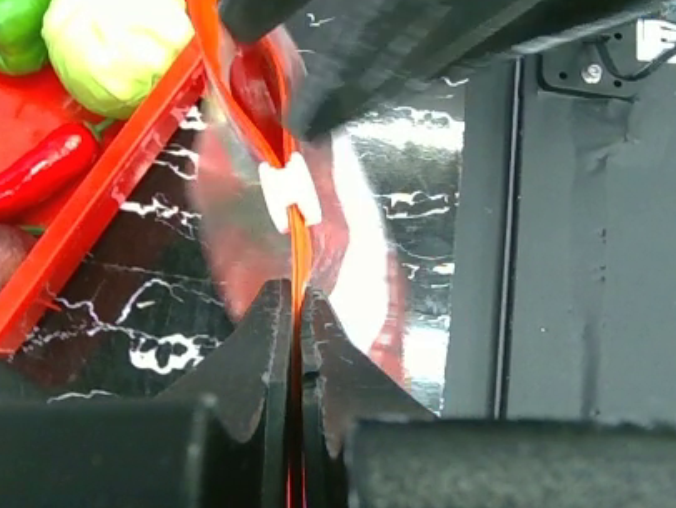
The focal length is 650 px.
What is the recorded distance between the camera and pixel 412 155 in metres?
0.462

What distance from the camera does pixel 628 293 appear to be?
445mm

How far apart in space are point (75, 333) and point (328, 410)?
1.242 feet

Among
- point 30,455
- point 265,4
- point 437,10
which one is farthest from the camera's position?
point 265,4

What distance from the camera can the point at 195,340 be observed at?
0.421m

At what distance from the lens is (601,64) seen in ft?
1.564

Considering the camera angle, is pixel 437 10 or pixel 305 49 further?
pixel 305 49

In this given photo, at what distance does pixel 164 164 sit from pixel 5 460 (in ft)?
1.428

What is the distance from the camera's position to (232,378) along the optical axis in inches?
3.69

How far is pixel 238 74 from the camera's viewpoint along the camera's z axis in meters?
0.146

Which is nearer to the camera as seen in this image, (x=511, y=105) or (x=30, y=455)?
(x=30, y=455)

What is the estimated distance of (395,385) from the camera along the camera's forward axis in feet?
0.312

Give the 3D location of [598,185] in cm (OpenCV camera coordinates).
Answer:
(18.3, -4.8, 46.2)

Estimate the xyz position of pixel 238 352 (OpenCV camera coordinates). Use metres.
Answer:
(-0.016, 0.016, 0.105)

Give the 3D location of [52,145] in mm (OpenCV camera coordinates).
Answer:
(-185, -70, 408)

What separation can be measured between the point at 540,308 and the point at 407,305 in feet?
0.291

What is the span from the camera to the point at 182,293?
16.85 inches

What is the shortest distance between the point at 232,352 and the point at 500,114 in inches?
16.50

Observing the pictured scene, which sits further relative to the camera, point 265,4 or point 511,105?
point 511,105

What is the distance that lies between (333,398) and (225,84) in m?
0.084

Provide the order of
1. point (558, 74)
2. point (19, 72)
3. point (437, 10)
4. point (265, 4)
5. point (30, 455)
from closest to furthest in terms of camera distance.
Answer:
1. point (30, 455)
2. point (437, 10)
3. point (265, 4)
4. point (19, 72)
5. point (558, 74)

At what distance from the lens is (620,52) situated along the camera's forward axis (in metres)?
0.482

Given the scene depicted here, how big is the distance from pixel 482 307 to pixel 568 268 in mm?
64
